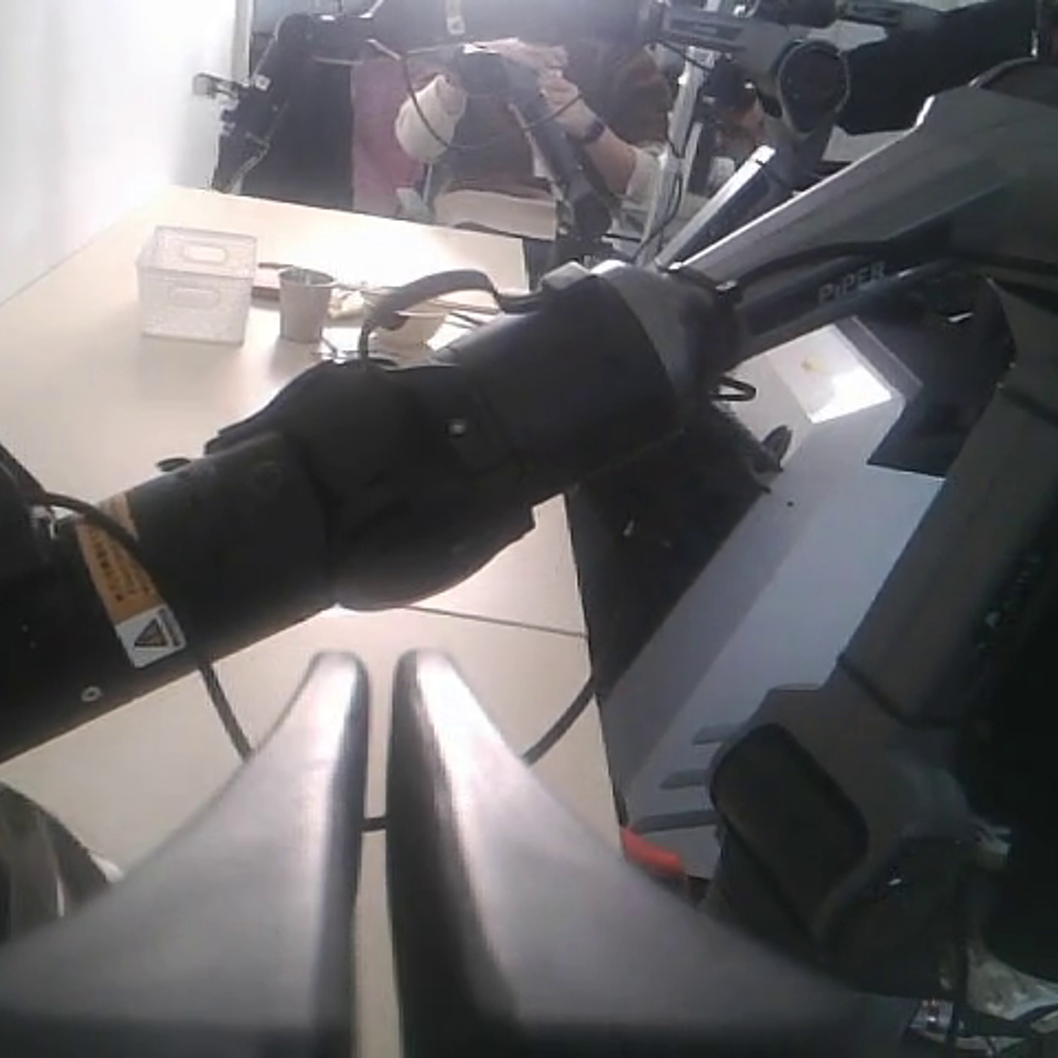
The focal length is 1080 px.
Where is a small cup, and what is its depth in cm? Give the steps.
Pixel: (305, 305)
Opposite edges: (298, 343), (308, 269)
Apparent size = √((308 - 298)² + (343 - 269)²) = 75 px
Physical size ≈ 8.9 cm
Distance from the camera = focal length · physical size / apparent size = 1080 · 8.9 / 75 = 128.2 cm
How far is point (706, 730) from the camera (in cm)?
125.4
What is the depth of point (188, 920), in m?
0.064
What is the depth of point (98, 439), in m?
0.984
